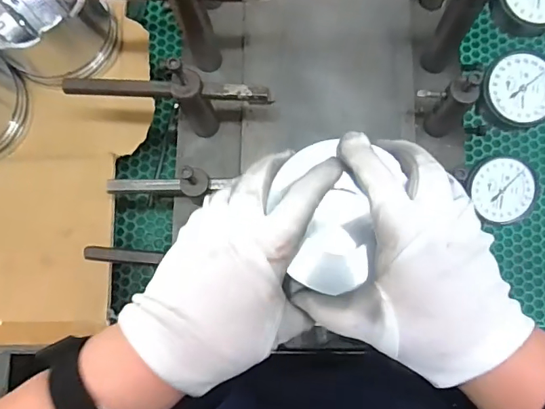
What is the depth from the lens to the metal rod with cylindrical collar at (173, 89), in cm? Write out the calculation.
Edge pixels: (62, 83), (270, 102)
Real span across the line of sight: about 16.3 cm
Span in the image = sqrt((270 - 62)^2 + (102 - 83)^2) = 209 px
Focal length: about 480 px
Distance from the camera = focal length * real span / span in the image = 480 * 16.3 / 209 = 37.4 cm
